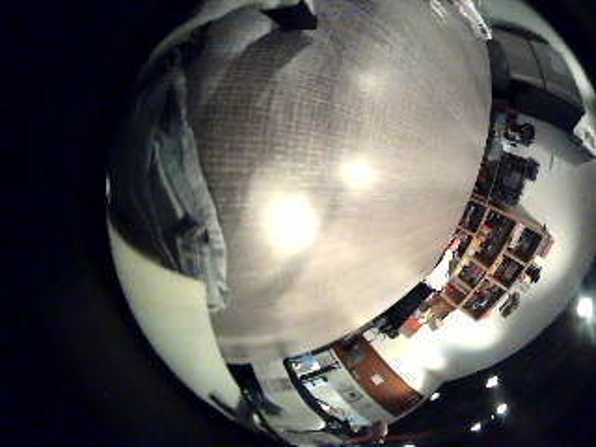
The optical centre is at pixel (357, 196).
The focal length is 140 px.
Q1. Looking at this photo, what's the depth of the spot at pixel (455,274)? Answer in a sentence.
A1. The depth of the spot at pixel (455,274) is 1478 mm.

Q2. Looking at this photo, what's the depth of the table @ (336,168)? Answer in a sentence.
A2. The depth of the table @ (336,168) is 75 mm.

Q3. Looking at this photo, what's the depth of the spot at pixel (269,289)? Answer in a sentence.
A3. The depth of the spot at pixel (269,289) is 78 mm.

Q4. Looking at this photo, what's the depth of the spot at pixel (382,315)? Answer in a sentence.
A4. The depth of the spot at pixel (382,315) is 2076 mm.

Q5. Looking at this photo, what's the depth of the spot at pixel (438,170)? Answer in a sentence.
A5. The depth of the spot at pixel (438,170) is 143 mm.

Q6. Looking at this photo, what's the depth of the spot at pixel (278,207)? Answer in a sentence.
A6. The depth of the spot at pixel (278,207) is 65 mm.

